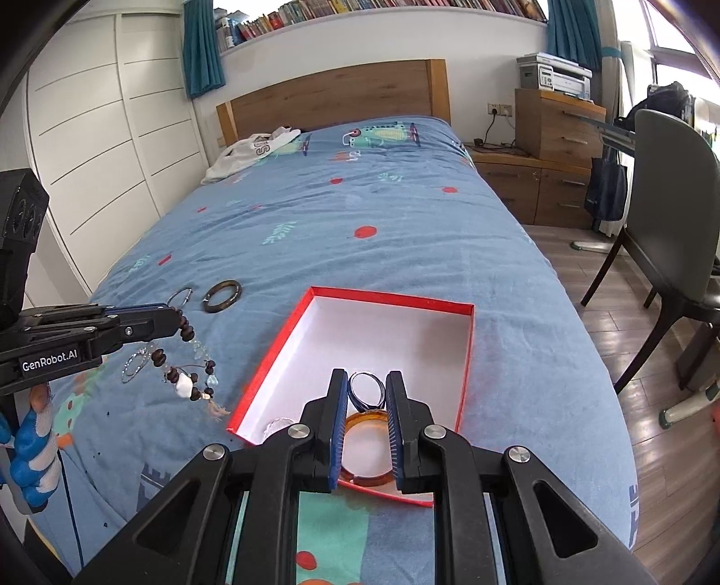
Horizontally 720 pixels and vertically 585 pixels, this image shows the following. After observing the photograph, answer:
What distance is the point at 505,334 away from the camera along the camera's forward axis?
11.63 inches

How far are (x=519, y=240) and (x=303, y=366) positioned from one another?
44.0 centimetres

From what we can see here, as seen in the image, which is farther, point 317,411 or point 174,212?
point 174,212

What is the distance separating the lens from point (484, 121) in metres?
1.382

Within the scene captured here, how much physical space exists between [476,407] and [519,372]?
65 millimetres

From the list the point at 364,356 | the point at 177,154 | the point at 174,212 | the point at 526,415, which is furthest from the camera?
the point at 177,154

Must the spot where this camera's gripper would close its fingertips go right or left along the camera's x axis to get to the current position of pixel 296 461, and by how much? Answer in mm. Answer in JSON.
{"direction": "left", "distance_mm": 21}

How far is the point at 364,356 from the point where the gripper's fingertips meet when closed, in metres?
0.182

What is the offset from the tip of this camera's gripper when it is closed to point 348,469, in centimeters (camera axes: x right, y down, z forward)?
(-1.7, 10.8, 8.7)

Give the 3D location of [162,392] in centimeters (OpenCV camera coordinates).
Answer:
(-28.6, 12.0, 29.9)

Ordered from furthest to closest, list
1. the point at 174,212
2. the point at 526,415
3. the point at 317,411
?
the point at 174,212 → the point at 526,415 → the point at 317,411

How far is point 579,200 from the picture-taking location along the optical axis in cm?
123.5

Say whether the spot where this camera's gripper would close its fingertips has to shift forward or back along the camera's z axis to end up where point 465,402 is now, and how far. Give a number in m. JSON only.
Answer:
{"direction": "forward", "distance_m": 0.115}

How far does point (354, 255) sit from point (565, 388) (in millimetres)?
371

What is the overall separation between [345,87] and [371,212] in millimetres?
1355

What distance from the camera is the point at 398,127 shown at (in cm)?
116.5

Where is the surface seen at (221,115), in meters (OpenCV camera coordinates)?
(-1.046, -1.377, 1.441)

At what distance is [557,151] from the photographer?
109.5 centimetres

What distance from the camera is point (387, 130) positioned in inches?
45.85

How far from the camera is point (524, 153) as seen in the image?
126.6cm

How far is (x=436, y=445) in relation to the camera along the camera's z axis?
0.071 m

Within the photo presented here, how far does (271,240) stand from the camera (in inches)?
22.01

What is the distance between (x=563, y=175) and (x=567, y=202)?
0.182 m

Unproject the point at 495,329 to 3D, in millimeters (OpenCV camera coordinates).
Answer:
(152, 26, 303)

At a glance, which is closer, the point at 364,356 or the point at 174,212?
the point at 364,356

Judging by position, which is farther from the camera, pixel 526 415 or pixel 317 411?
pixel 526 415

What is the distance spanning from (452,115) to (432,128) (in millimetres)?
465
